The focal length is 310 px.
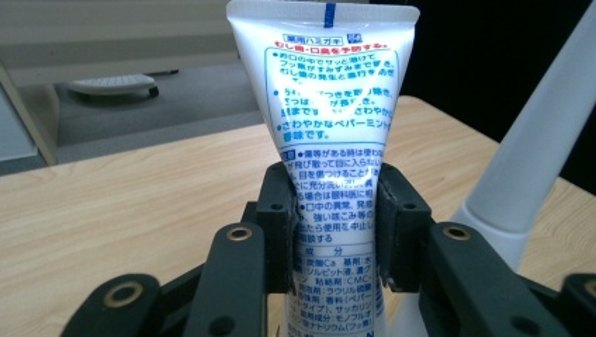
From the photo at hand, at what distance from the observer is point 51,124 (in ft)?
4.038

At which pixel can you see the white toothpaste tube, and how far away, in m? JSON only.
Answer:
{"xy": [328, 141], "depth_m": 0.084}

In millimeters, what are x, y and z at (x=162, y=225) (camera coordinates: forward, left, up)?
(257, 115, -48)

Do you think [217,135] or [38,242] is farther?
[217,135]

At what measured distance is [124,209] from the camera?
0.267 meters

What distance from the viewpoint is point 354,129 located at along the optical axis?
0.084 metres

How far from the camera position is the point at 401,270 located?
0.080m

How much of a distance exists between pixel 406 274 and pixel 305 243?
28 millimetres

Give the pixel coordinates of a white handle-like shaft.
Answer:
(533, 153)

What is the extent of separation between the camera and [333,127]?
0.084 m

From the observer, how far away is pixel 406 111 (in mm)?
463

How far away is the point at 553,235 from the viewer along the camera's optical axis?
11.15 inches

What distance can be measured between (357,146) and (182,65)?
1.270 m

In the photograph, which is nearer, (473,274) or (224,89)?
(473,274)

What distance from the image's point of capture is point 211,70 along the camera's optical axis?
1946mm

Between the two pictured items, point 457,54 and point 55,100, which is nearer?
point 457,54

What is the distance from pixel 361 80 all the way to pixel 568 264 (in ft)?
0.961

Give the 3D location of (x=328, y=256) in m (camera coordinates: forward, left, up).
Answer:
(0.084, -0.008, -0.024)
